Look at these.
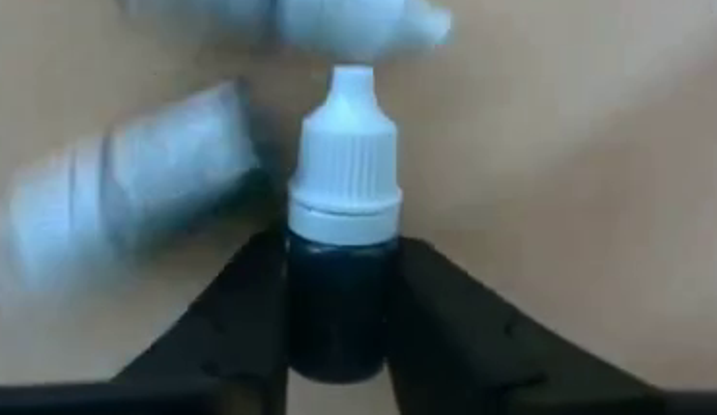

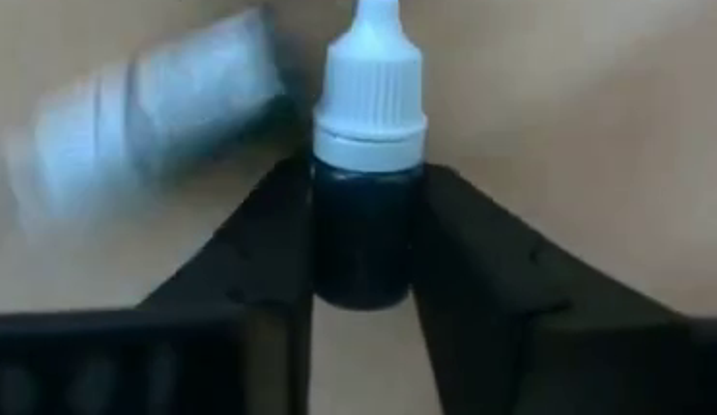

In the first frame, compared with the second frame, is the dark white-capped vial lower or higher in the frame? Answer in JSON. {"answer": "lower"}
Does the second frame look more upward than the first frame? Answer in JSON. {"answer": "no"}
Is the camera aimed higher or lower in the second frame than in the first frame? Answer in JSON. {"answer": "lower"}
